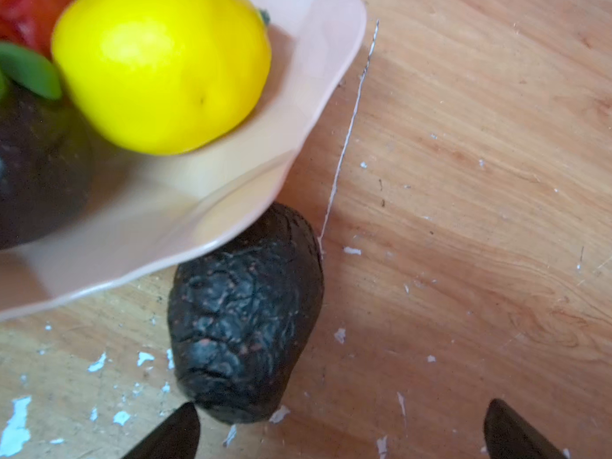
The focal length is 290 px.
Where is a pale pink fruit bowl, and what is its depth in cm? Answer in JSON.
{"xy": [170, 207], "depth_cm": 12.9}
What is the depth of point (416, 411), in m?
0.150
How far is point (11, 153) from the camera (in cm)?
8.9
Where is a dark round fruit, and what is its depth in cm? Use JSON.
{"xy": [12, 154], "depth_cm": 8.9}
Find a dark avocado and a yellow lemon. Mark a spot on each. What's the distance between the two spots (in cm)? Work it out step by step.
Dark avocado: at (245, 296), depth ≈ 9.9 cm
Yellow lemon: at (164, 59), depth ≈ 10.5 cm
Offset in the image plane ≈ 8.4 cm
Depth offset = 10.5 − 9.9 = 0.6 cm
Total distance = √(offset in the image plane² + depth offset²) = √(8.4² + 0.6²) = 8.4 cm
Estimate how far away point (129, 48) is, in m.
0.102
